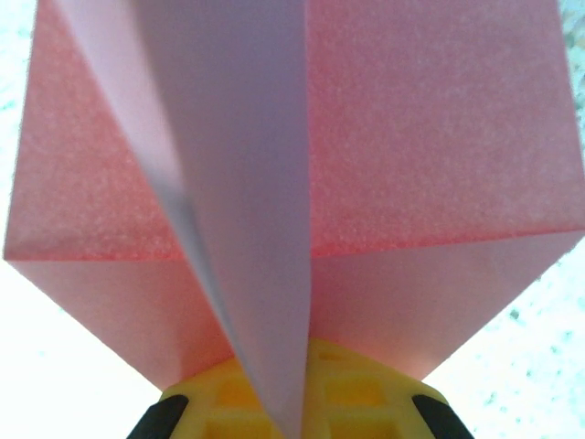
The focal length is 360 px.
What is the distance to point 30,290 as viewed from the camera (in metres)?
0.143

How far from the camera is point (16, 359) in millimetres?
157

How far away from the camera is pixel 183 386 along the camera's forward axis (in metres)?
0.067

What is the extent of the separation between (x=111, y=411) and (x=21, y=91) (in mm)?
136

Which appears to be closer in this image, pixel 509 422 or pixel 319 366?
pixel 319 366

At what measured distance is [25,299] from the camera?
14.5 cm

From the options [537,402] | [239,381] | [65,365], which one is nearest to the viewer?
[239,381]

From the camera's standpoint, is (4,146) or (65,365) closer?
(4,146)

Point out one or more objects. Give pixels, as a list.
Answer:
- paper plane (429,136)

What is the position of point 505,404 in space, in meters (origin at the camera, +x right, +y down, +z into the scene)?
(0.080, 0.069, 0.134)

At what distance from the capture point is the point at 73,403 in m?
0.161

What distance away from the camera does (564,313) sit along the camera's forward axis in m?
0.119

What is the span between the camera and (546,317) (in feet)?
0.397

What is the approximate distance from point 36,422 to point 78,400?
0.097 ft

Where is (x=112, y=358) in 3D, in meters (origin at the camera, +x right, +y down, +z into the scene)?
(-0.076, 0.057, 0.150)

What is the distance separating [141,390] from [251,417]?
4.68 inches

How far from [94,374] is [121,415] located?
0.94 inches

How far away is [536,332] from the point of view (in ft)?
0.404
